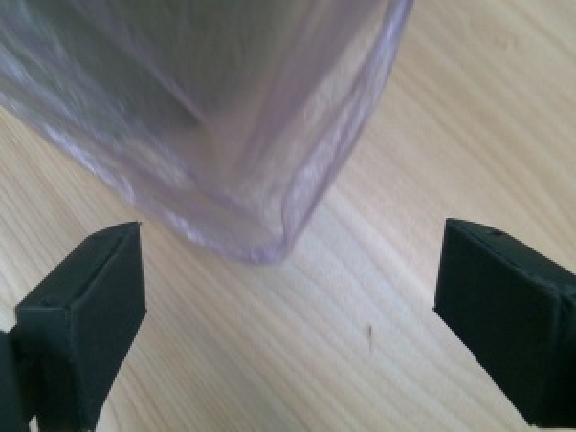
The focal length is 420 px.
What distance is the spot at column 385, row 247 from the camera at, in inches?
Around 7.9 in.
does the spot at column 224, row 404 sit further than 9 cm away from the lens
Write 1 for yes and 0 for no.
1
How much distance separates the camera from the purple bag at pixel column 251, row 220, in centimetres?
It's roughly 18.8 cm from the lens.
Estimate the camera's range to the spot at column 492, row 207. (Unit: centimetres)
The depth is 22.3 cm.
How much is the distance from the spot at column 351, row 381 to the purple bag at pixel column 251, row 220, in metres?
My estimate is 0.080 m.
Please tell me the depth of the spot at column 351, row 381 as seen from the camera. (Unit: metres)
Looks like 0.176 m.
